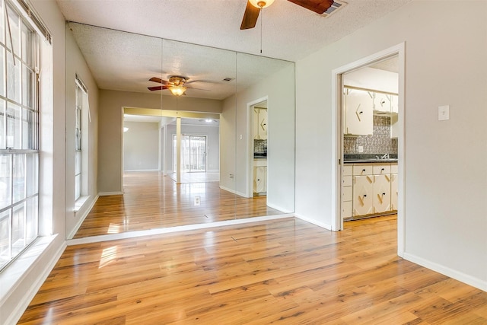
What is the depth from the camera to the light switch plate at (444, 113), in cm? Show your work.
Edge pixels: (443, 105), (443, 120)
Real size across the line of sight ≈ 12.7 cm
Size in the image = 120 − 105 = 15 px
Focal length ≈ 250 px
Distance = focal length × real size ÷ size in the image = 250 × 12.7 ÷ 15 = 211.7 cm
